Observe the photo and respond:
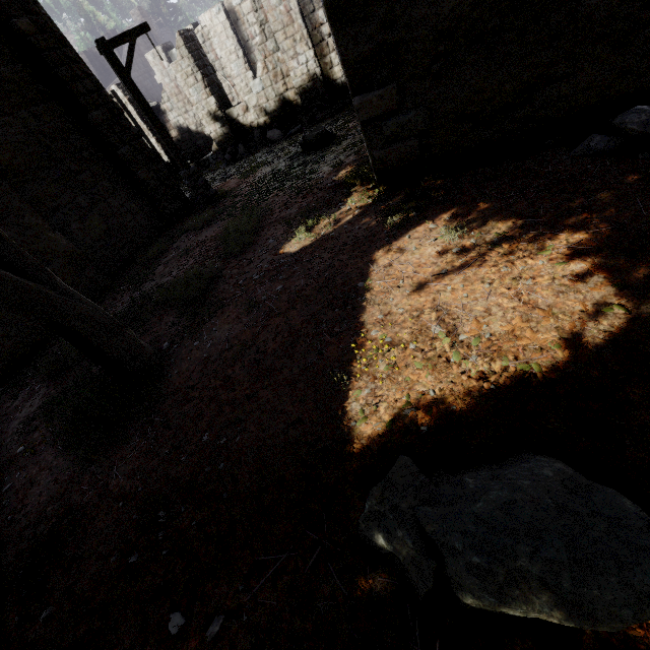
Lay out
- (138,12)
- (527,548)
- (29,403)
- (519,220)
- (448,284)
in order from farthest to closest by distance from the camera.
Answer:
(138,12), (29,403), (519,220), (448,284), (527,548)

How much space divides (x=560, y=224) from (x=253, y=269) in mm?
4550

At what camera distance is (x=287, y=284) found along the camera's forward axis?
501 cm

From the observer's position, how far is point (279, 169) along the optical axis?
35.2 feet

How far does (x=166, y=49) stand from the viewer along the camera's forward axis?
19.3 meters

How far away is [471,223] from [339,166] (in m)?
5.31

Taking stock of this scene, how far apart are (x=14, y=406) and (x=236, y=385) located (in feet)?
16.4

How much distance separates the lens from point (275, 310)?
180 inches

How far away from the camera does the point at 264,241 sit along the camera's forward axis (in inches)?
266

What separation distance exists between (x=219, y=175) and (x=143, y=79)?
3404 cm

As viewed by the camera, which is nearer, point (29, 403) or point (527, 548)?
point (527, 548)

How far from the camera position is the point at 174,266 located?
800cm

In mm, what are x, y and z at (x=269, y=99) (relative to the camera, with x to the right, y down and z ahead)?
(-2637, -10766, 15484)

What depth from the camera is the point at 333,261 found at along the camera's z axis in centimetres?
496

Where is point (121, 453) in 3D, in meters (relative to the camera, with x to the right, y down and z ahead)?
(-2.35, 1.48, 3.74)

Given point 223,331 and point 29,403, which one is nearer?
point 223,331

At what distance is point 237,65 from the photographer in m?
18.7

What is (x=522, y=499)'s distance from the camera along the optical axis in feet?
5.45

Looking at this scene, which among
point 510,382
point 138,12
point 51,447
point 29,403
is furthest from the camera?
point 138,12

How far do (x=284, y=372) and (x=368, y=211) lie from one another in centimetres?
351

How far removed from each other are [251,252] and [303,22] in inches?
487

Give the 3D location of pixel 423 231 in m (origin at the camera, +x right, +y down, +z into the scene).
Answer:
(1.33, -1.27, 4.41)
